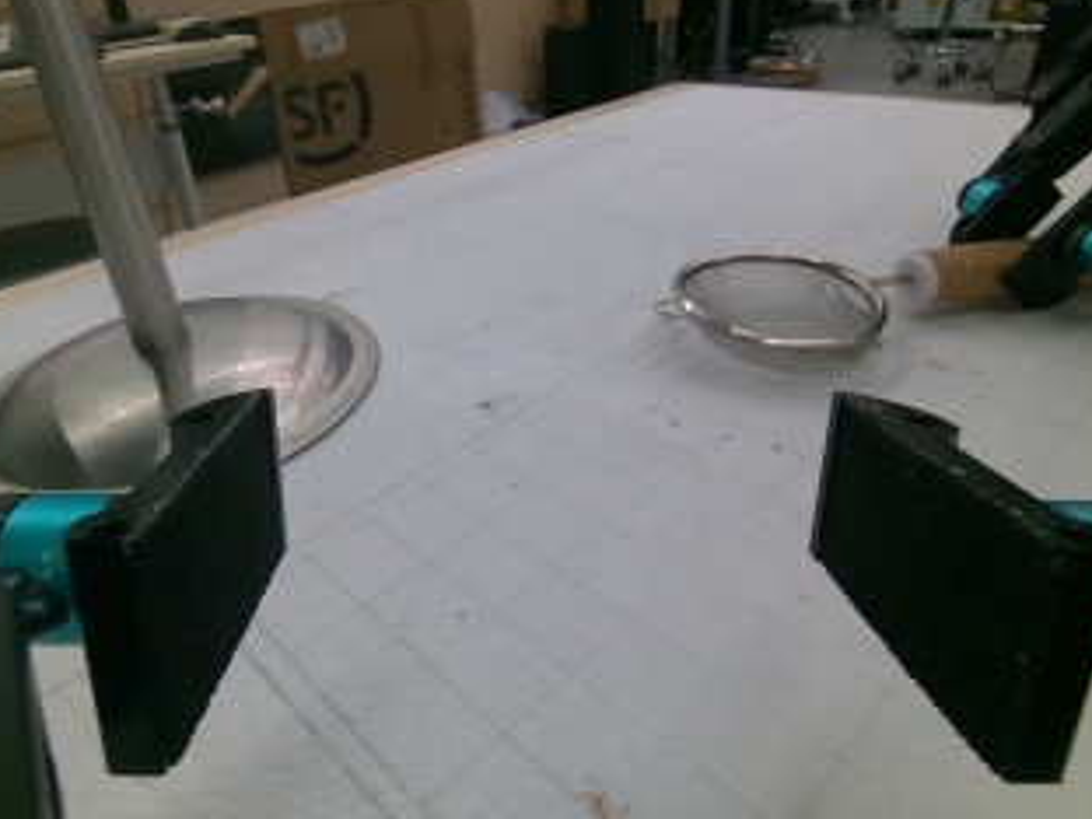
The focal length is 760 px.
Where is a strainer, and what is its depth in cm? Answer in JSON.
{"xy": [789, 306], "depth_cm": 28.2}
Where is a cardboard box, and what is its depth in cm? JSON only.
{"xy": [369, 57], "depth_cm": 182.7}
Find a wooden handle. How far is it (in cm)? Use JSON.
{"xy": [953, 271], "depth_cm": 26.9}
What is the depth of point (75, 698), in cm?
16.0
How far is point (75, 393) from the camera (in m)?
0.274
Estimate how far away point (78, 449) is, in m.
0.243
